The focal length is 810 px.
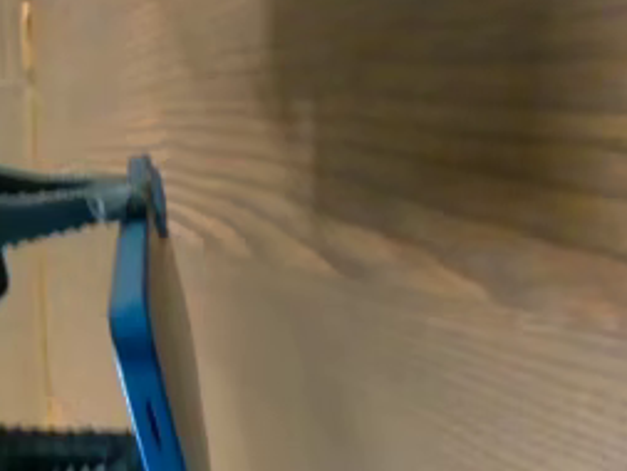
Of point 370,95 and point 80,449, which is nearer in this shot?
point 80,449

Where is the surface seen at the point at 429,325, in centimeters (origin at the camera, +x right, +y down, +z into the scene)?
(3.8, 2.9, 26.6)

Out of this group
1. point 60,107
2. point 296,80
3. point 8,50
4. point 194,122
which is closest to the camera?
point 296,80

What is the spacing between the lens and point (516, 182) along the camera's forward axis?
0.738 ft

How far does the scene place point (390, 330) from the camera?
28.4 cm

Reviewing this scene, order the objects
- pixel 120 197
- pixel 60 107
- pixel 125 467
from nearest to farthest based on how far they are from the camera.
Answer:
pixel 120 197 → pixel 125 467 → pixel 60 107

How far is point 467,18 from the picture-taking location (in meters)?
0.237

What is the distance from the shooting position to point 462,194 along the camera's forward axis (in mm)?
245

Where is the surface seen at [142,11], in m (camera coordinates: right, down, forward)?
(-0.106, -0.139, 0.487)

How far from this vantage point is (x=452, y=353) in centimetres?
25.6

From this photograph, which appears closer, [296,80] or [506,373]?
[506,373]

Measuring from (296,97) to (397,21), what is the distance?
0.074m

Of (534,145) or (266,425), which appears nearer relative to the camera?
(534,145)

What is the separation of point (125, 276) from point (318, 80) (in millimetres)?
171

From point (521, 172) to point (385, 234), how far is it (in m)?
0.069

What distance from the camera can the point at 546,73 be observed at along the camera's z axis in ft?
0.697

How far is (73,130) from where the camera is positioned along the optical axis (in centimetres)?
67.1

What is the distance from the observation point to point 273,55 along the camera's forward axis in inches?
13.55

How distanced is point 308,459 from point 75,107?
0.418m

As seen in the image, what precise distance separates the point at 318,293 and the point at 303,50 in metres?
0.098

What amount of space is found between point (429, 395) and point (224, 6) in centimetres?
21.6

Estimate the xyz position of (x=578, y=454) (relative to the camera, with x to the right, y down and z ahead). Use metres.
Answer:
(0.069, 0.057, 0.214)

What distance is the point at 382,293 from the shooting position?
0.287 metres
